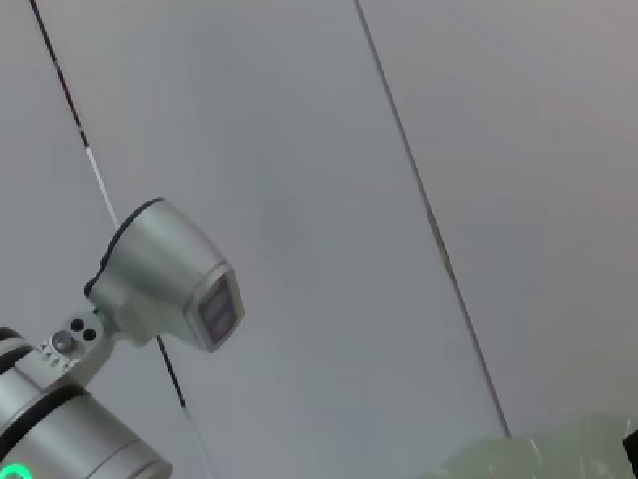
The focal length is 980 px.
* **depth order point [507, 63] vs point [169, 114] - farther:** Point [169, 114]
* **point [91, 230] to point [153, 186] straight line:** 8.5 centimetres
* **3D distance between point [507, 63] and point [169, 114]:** 36.4 centimetres
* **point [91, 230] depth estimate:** 95.7 centimetres
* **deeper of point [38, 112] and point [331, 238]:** Point [38, 112]
